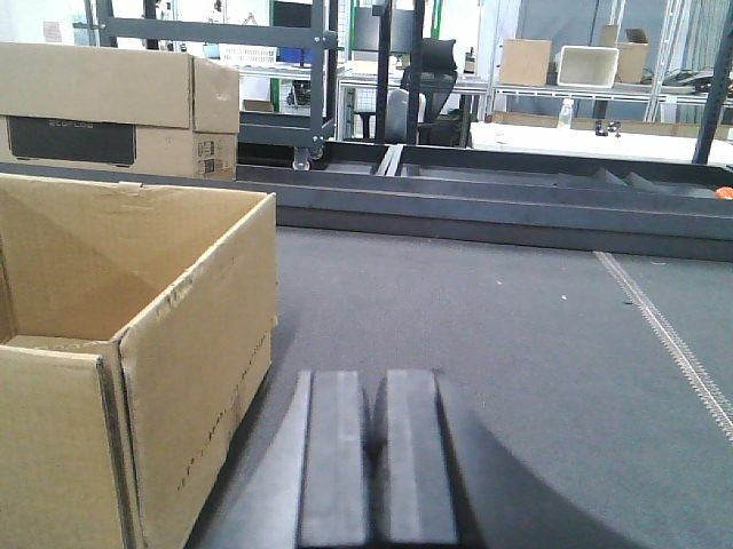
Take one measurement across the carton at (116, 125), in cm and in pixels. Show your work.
True size ~ 21.5 cm
Opposite edges: (114, 169), (122, 51)
Size in pixels = sqrt((122 - 114)**2 + (169 - 51)**2) = 118 px
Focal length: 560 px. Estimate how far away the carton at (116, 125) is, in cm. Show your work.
Depth = focal length * true size / size in pixels = 560 * 21.5 / 118 = 102.0 cm
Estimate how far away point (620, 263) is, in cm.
93.5
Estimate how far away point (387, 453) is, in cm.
8.7
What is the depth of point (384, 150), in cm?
188.8
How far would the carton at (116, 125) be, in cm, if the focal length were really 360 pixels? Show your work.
Depth = focal length * true size / size in pixels = 360 * 21.5 / 118 = 65.6 cm
